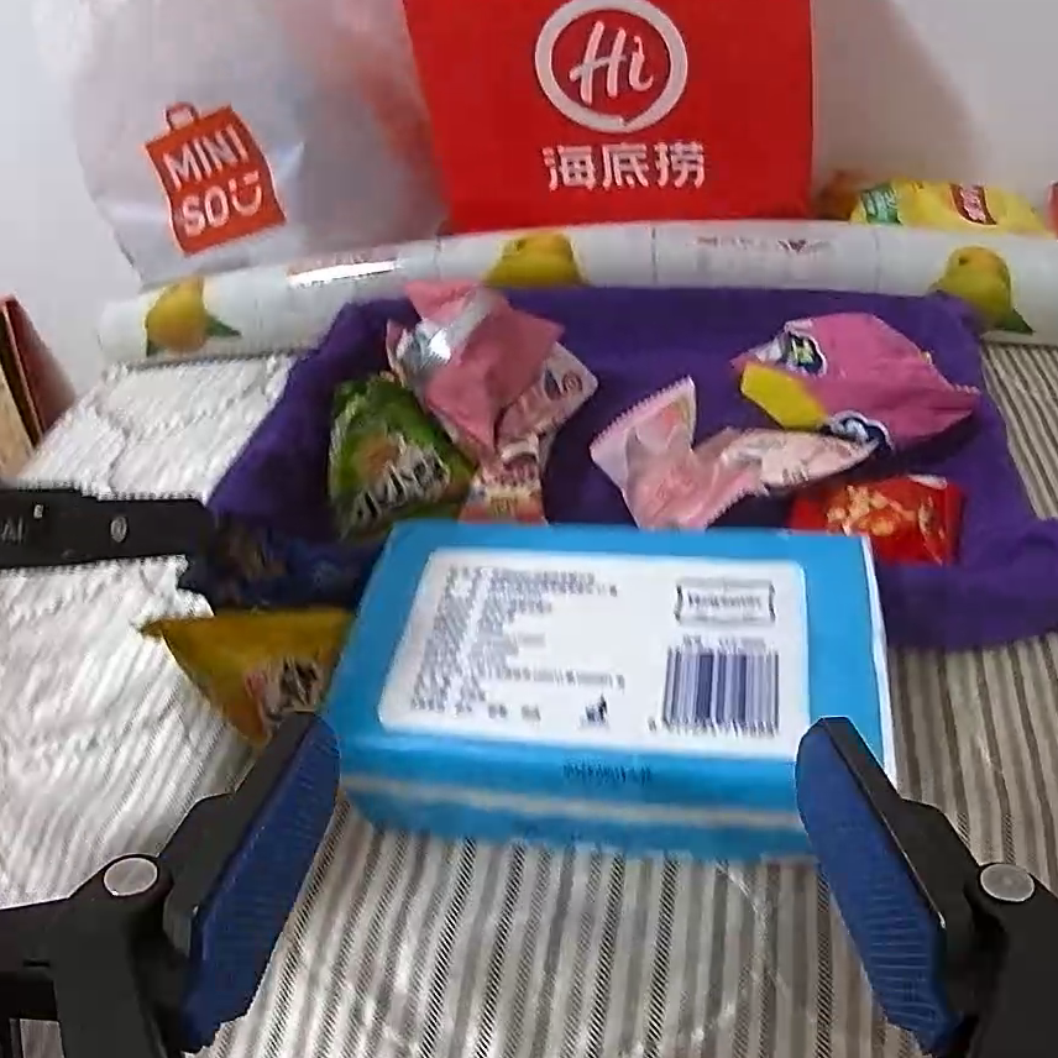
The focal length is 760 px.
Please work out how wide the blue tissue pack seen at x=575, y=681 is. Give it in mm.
97 millimetres
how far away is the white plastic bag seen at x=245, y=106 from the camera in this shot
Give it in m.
0.372 metres
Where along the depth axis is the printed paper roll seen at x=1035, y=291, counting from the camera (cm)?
35.7 centimetres
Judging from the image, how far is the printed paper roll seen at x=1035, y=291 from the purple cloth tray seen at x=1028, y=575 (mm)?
221 millimetres
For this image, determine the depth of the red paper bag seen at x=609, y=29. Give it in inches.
13.7 inches
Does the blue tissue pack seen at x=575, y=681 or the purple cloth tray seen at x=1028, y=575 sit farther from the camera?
the purple cloth tray
